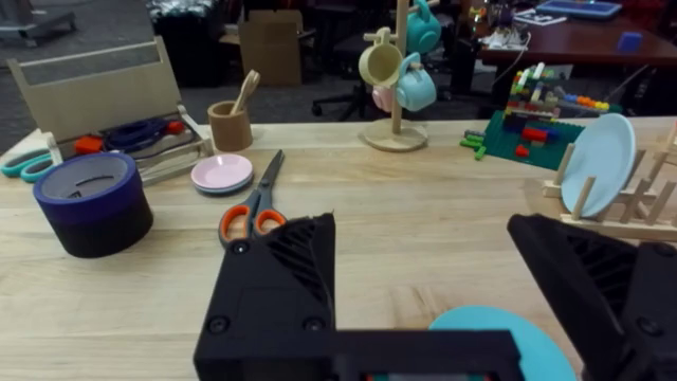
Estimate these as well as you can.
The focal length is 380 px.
A string stretched from the mug tree at (x=398, y=119) to the spot at (x=32, y=331) would measure 0.50 metres.
A string stretched from the spot at (x=627, y=52) to the spot at (x=452, y=240) would measure 1.32 metres.
A string stretched from the spot at (x=207, y=102) to the spot at (x=131, y=37) would measure 1.65 metres.
A string stretched from the spot at (x=274, y=88) to the spot at (x=440, y=102) would measure 1.30 metres.
The camera is separated from the mug tree at (x=398, y=119) by 0.59 metres.
The spot at (x=207, y=102) lies at roughly 2.77 metres from the camera.
